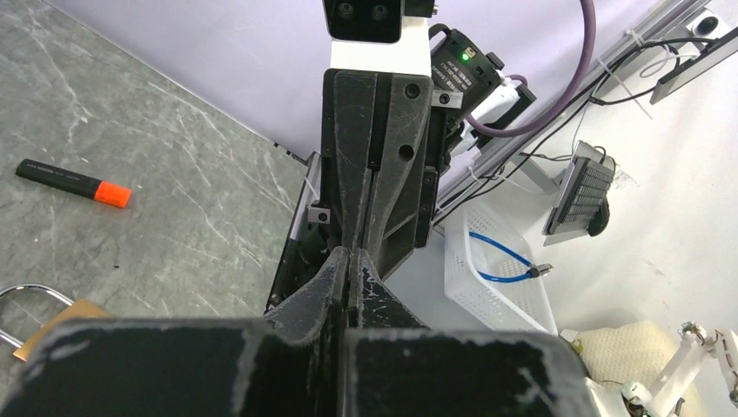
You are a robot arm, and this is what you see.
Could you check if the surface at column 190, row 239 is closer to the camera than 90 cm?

yes

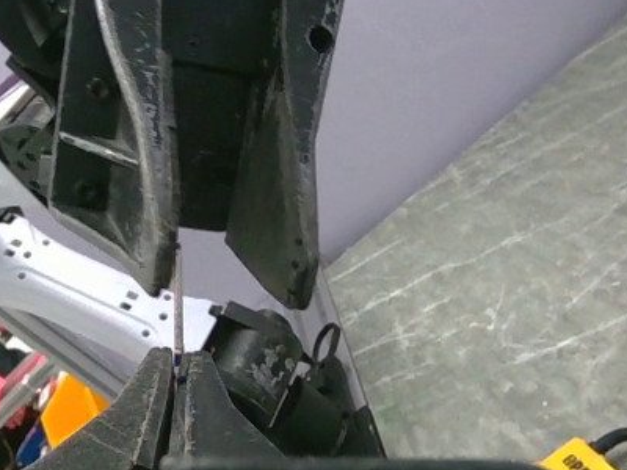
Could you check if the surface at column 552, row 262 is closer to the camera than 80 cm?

yes

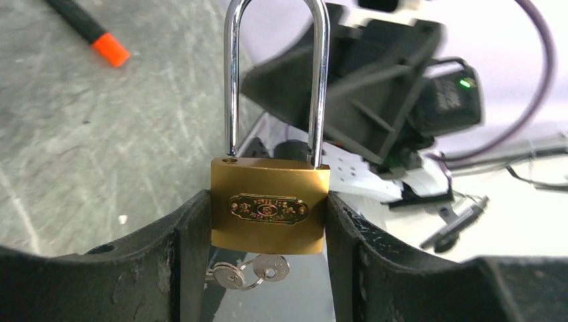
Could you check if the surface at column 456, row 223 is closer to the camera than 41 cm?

no

